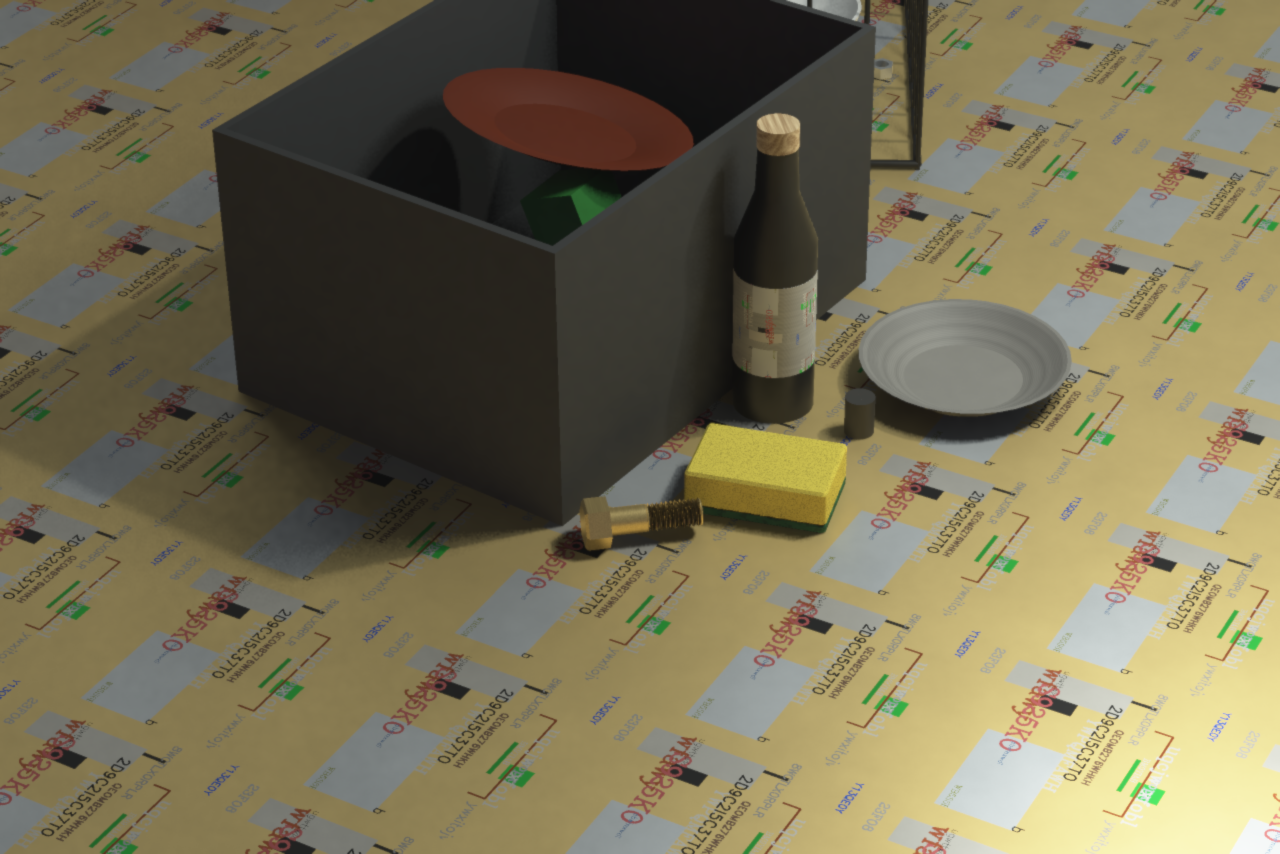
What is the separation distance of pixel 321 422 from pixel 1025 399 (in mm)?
514

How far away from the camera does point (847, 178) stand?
2254 millimetres

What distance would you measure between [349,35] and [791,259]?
74.6 cm

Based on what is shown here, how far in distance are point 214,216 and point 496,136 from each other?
1.180ft

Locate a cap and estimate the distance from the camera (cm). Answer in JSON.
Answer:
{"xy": [859, 413], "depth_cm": 213.9}

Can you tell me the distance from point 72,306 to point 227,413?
0.205 meters

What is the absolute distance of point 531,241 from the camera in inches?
77.05

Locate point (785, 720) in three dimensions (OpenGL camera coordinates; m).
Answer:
(0.092, -0.187, -1.891)

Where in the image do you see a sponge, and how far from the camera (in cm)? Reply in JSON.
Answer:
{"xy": [767, 477], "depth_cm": 205.6}

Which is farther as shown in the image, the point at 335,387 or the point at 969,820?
the point at 335,387

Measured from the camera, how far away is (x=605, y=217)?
6.504 feet

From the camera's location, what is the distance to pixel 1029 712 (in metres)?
1.896

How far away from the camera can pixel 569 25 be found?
2.385 m

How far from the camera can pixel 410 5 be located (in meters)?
2.747

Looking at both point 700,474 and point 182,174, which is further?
point 182,174

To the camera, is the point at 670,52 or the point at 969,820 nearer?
the point at 969,820

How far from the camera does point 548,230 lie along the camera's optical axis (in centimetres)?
216.8

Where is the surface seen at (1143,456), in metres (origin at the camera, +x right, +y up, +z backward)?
(0.361, -0.021, -2.132)

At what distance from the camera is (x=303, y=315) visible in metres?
2.125
